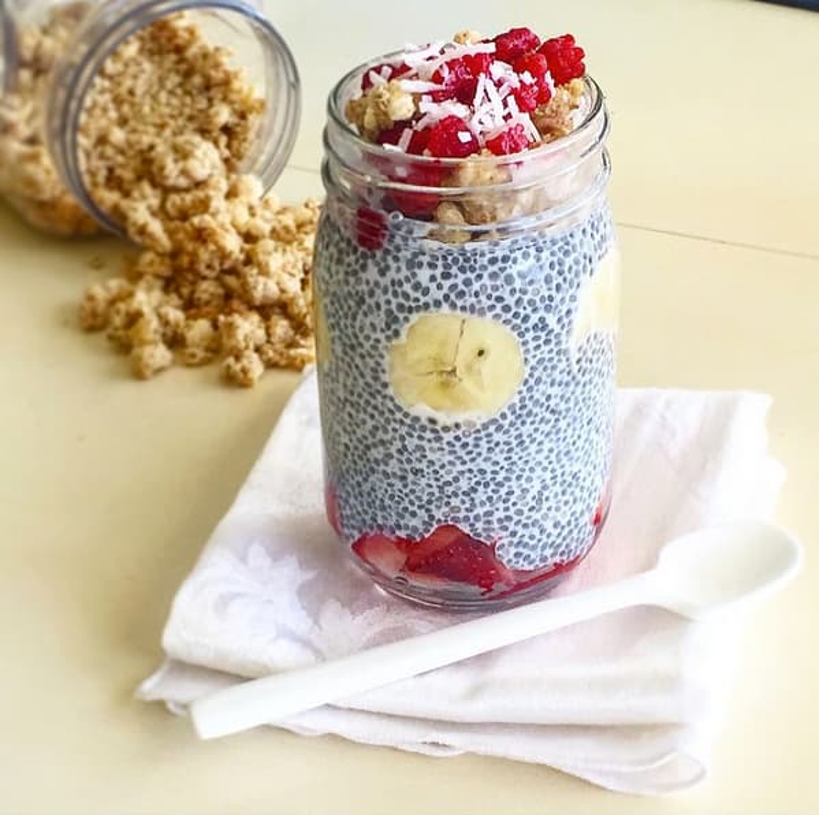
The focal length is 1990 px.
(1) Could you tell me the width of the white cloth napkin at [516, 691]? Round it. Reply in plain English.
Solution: Best guess: 0.15 m.
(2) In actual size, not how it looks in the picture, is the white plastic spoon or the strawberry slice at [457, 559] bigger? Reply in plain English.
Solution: The white plastic spoon is physically larger.
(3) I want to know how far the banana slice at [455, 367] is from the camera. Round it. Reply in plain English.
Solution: Around 0.49 m.
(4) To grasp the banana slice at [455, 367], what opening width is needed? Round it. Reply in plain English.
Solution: 0.03 m or so.
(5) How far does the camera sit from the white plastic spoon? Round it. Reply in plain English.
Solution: Depth: 0.52 m.
